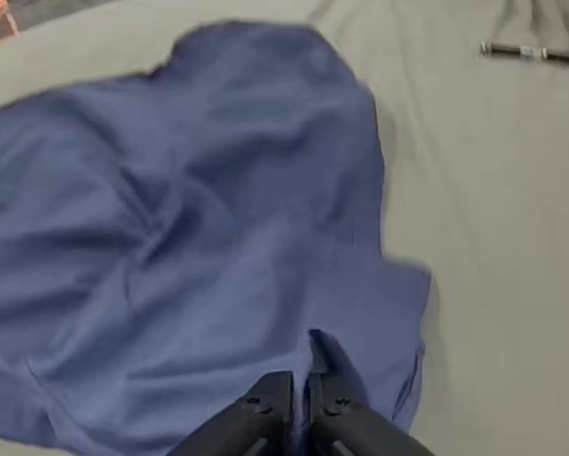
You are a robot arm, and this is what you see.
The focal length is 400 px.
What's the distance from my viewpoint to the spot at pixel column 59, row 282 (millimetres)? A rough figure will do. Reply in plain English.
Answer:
It's about 230 mm away.
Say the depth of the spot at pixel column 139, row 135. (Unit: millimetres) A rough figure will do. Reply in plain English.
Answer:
Depth: 335 mm.
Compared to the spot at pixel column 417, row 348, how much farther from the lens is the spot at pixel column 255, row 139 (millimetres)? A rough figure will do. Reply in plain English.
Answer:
110 mm.
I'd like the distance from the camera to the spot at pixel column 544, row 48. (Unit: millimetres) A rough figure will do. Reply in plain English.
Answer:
Approximately 409 mm.
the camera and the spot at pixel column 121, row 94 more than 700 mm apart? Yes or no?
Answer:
No.
